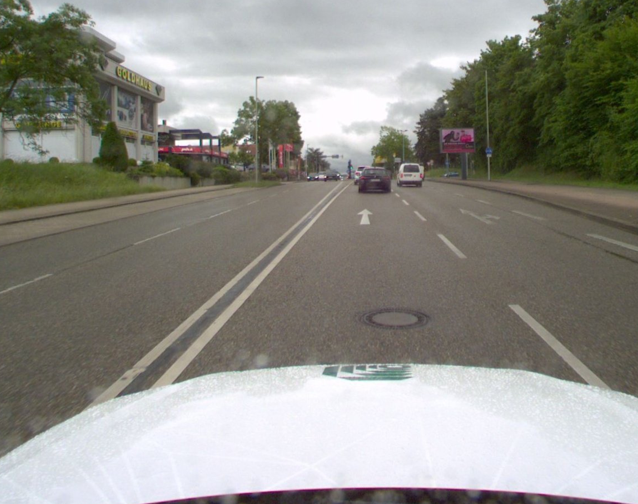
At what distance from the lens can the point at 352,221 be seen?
14748 millimetres

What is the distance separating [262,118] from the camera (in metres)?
55.8

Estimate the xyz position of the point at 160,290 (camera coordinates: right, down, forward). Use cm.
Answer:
(-199, 44, 720)

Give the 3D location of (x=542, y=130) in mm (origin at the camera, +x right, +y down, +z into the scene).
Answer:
(19883, -10607, 45567)

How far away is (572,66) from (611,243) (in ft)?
92.3

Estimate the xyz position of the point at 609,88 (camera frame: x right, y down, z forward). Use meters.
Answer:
(17.64, -9.70, 30.35)

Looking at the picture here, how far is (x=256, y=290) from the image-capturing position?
22.5 feet

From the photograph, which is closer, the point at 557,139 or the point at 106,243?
the point at 106,243

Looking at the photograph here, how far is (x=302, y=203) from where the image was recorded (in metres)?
22.2

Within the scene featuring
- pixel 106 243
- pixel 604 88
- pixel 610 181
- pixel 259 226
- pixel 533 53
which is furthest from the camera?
pixel 533 53

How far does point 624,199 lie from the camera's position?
18.6 meters

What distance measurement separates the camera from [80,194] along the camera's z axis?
27.4 metres

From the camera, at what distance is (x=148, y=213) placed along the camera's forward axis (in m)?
21.3

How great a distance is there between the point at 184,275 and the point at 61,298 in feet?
5.29

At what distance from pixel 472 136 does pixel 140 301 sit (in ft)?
185

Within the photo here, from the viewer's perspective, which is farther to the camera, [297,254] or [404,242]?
[404,242]

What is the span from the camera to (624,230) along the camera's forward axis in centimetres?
1196

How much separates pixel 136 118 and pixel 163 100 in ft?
20.8

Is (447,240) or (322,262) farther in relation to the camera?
(447,240)

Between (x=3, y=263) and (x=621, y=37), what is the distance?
108 ft

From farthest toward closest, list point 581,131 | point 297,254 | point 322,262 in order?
1. point 581,131
2. point 297,254
3. point 322,262

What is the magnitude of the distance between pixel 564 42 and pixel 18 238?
4148 centimetres

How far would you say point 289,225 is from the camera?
46.7 ft
